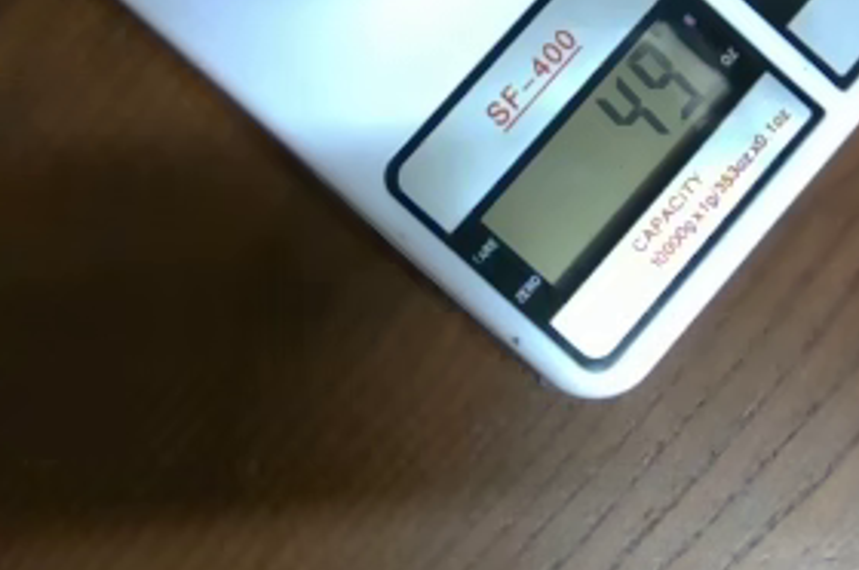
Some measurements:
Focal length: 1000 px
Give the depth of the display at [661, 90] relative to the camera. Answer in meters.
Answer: roughly 0.183 m
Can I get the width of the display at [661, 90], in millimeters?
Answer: roughly 19 mm
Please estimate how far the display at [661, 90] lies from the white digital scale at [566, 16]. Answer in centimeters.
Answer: roughly 2.2 cm
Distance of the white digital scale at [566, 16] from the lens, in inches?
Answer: roughly 7.2 in
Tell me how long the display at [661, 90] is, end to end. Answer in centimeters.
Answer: roughly 5.0 cm
